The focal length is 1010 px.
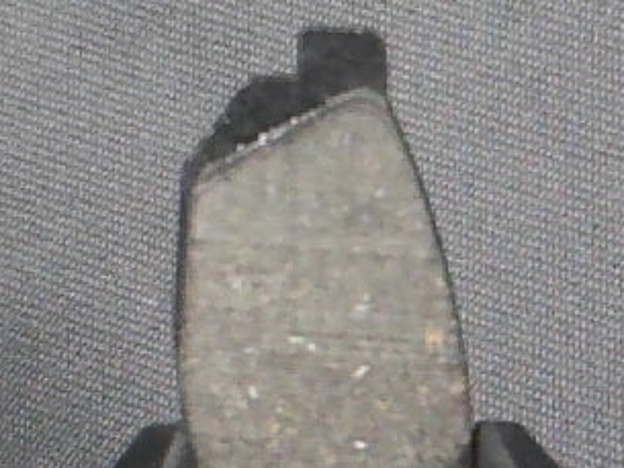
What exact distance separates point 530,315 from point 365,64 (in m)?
0.151

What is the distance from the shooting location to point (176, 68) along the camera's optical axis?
262 millimetres

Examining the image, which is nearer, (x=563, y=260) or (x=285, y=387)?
(x=285, y=387)

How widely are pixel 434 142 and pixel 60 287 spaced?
0.103 metres

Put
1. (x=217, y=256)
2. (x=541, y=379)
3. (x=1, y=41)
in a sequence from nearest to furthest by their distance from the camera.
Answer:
(x=217, y=256), (x=541, y=379), (x=1, y=41)

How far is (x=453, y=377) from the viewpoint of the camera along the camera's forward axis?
11.0 centimetres

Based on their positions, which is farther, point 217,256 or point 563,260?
point 563,260

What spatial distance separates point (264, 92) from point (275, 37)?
155 millimetres

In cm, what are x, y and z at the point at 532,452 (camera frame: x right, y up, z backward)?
(2.3, -2.3, -10.7)

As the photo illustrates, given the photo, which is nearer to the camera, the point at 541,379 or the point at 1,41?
the point at 541,379

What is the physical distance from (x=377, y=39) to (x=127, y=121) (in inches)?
5.44

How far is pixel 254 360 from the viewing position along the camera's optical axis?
10.9 centimetres

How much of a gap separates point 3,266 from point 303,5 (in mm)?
103

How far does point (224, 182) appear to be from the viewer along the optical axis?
4.12 inches

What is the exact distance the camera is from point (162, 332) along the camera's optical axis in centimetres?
25.1

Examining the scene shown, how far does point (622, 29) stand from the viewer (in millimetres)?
250

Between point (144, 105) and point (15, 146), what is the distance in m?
0.036

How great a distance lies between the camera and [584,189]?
0.812ft

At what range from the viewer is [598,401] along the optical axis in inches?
9.59

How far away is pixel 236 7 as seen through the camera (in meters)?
0.262

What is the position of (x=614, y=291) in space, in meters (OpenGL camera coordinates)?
(0.074, -0.014, -0.245)

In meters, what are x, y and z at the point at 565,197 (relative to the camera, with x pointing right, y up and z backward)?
(0.063, 0.009, -0.248)

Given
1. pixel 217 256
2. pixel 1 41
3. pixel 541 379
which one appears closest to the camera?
pixel 217 256
